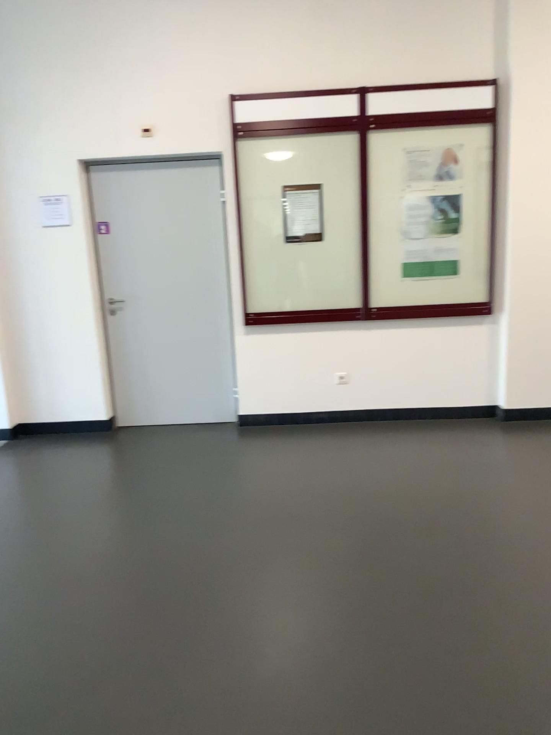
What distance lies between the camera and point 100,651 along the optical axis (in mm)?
2176

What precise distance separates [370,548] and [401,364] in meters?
2.08

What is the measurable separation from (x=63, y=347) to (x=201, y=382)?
1076 millimetres

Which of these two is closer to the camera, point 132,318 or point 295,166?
point 295,166

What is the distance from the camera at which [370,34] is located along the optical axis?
4.17 metres

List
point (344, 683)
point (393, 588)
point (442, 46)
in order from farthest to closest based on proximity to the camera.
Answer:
point (442, 46), point (393, 588), point (344, 683)

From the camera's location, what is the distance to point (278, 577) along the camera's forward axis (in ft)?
8.50

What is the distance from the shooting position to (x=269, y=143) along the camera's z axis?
430cm

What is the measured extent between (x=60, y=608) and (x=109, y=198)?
3078mm

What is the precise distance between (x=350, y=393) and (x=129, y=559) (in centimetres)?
236

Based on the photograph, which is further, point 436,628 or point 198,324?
point 198,324

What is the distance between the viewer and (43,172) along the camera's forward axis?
441cm

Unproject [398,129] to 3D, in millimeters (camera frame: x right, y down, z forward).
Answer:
(849, -1640, 4242)

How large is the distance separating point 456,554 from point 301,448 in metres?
1.66

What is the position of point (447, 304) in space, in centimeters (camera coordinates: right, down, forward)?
(126, -45, 450)

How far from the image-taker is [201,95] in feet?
14.0

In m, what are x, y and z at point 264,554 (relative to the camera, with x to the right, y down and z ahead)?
(-0.06, 0.86, 2.79)

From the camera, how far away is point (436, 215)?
14.3ft

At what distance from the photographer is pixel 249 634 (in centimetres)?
223

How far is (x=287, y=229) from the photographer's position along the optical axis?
14.5 feet

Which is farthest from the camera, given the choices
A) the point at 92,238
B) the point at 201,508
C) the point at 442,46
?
the point at 92,238

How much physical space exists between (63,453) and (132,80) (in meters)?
2.65

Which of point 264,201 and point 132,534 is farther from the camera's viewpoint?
point 264,201
